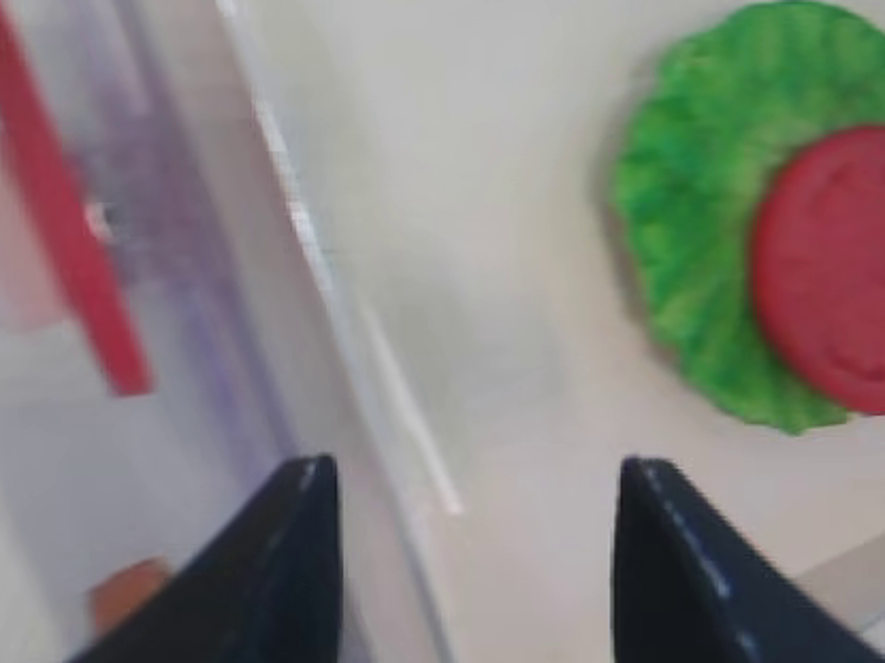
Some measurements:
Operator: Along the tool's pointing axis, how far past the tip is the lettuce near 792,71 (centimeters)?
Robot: 19.2 cm from the fingertips.
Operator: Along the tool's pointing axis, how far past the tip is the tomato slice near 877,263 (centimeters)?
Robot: 16.8 cm from the fingertips.
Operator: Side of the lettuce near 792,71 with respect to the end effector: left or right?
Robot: Confirmed: right.
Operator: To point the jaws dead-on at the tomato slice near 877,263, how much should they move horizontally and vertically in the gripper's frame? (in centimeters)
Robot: You'd move 11.3 cm right and 3.8 cm down.
